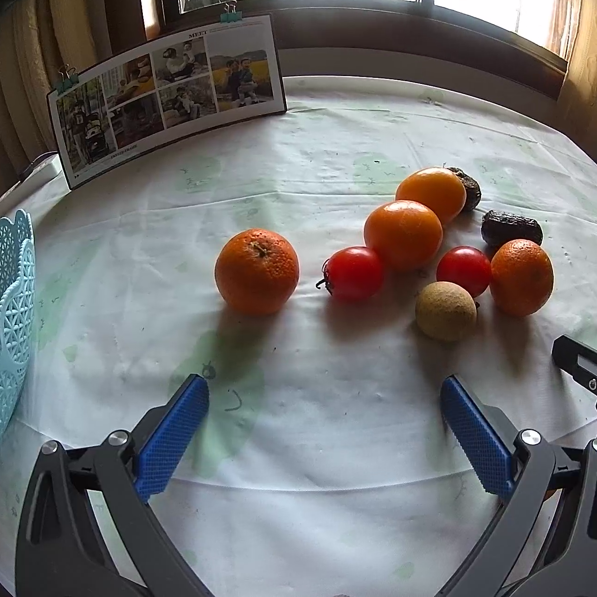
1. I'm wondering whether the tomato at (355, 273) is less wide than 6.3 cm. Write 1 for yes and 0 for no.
1
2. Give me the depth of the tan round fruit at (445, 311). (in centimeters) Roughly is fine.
11 cm
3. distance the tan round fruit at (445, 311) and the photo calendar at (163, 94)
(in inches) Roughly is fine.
14 in
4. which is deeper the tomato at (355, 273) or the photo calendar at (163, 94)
the photo calendar
